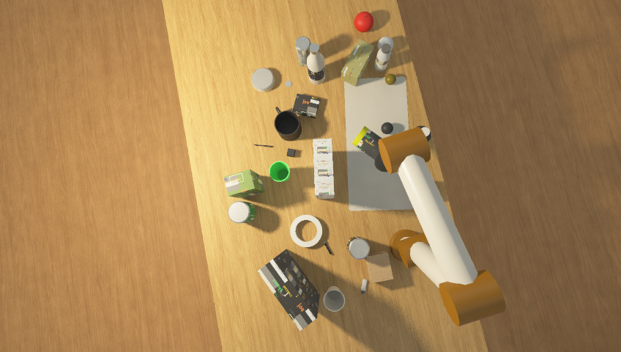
Give me the range from the camera to the can at pixel (263,80).
[A] 1.28 m [B] 7.71 m [C] 4.24 m [D] 2.33 m
A
Check: the box at pixel (244,184) nearer than 2.5 m to camera?
[A] No [B] Yes
B
If I'm looking through this camera, how far away is the bottle at pixel (315,65)?
[A] 2.00 m [B] 1.15 m [C] 5.98 m [D] 3.45 m
B
How far is the surface at (321,228) from me, looking through this camera?
[A] 1.22 m [B] 0.48 m [C] 1.94 m [D] 0.77 m
A
What's the length of the vector from the box at pixel (244,184) to the surface at (321,228)?
[A] 0.12 m [B] 0.32 m [C] 0.20 m
B
For this image, is the camera closer to the surface at (369,16) or not, when compared with the surface at (500,319)?
[A] Yes [B] No
A
Looking at this photo, what's the depth of the surface at (260,75)?
[A] 2.10 m [B] 3.42 m [C] 1.29 m
C
